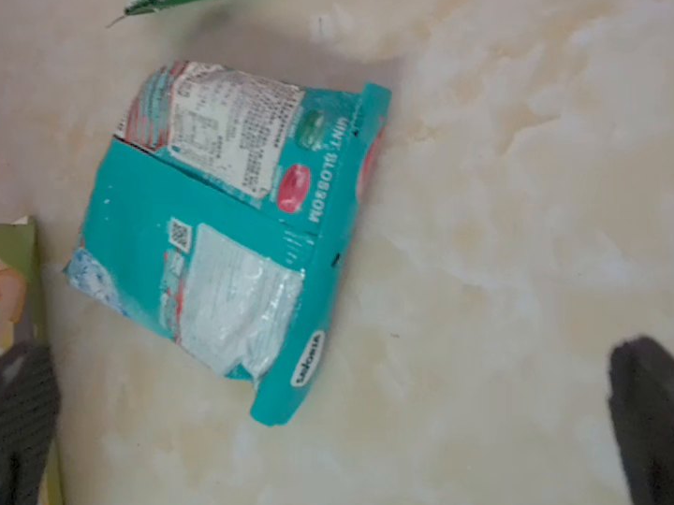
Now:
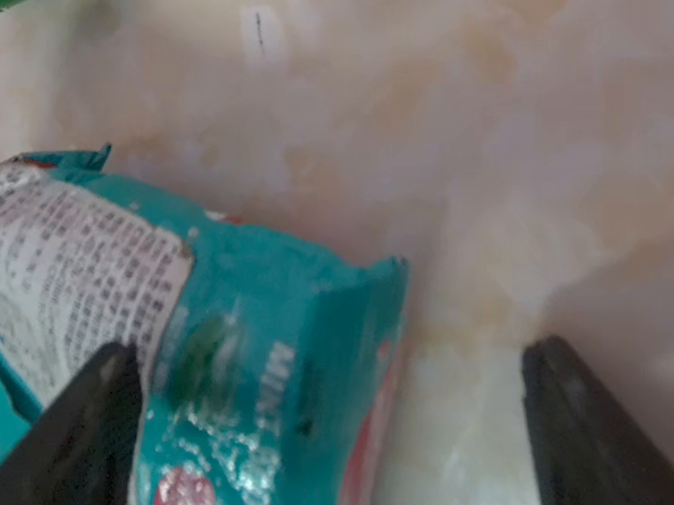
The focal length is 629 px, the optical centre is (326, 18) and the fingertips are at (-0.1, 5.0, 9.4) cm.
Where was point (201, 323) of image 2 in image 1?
[308, 113]
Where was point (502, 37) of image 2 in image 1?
[428, 25]
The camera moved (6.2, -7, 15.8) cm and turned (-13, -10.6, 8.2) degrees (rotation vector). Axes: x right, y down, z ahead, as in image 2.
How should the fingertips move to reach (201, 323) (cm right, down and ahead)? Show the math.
Same point in image 1: (308, 113)
Lens distortion: small
With the camera's turn undone = (308, 113) rotated by (13, 10.6, -8.2) degrees = (429, -37)
Parallax in y = -37 - 323 = -360 px
Pixels from centre = -37 - 18 = -55 px
Depth = (focal length * move down - pixels from centre * move ahead) / parallax = (629 * (-7) - (-55) * 15.8) / (-360) = (-4403 - (-869)) / (-360) = -3534 / (-360) = 9.8 cm
Right of the camera: about -2.0 cm
Down from the camera: about 4.5 cm
From the fingertips = (right, down, depth) - fingertips = (-2.0, 4.5, 9.8) - (-0.1, 5.0, 9.4) = (-1.9, -0.5, 0.4) cm
Is that point where the fingertips would close? maybe
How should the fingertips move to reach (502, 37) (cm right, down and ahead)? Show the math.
Same point in image 1: (428, 25)
Lens distortion: small
With the camera's turn undone = (428, 25) rotated by (13, 10.6, -8.2) degrees = (546, -148)
Parallax in y = -148 - 37 = -185 px
Pixels from centre = -148 - 18 = -166 px
Depth = (focal length * move down - pixels from centre * move ahead) / parallax = (629 * (-7) - (-166) * 15.8) / (-185) = (-4403 - (-2622.8)) / (-185) = -1780.2 / (-185) = 9.6 cm
Right of the camera = (x - centre x) * depth / focal length = (502 - 326) * 9.6 / 629 = 2.7 cm
Down from the camera = (y - centre y) * depth / focal length = (37 - 18) * 9.6 / 629 = 0.3 cm
From the fingertips = (right, down, depth) - fingertips = (2.7, 0.3, 9.6) - (-0.1, 5.0, 9.4) = (2.8, -4.7, 0.2) cm
Is that point where the fingertips would close? no
